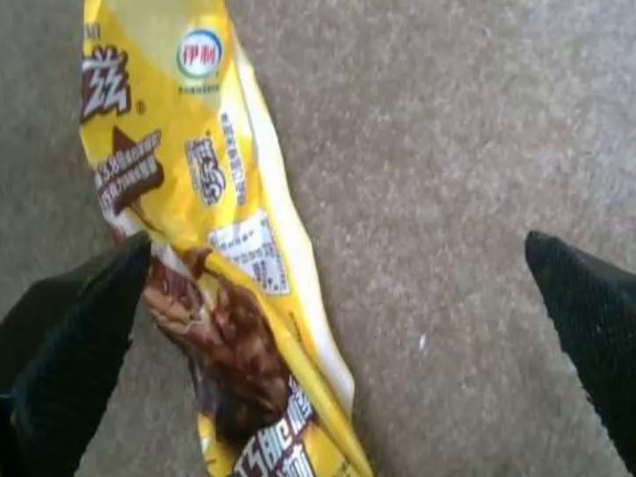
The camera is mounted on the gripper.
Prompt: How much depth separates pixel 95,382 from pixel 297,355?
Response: It's 6.2 cm deeper.

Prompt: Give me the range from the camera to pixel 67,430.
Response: I'd say 7.9 cm.

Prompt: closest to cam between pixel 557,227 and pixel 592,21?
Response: Looks like pixel 557,227.

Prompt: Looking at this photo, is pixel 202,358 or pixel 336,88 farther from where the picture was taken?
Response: The more distant is pixel 336,88.

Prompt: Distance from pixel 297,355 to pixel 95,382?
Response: I get 7.4 cm.

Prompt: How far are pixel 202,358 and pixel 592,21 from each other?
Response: Approximately 23.0 cm.

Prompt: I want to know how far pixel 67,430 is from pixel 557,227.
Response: approx 18.8 cm

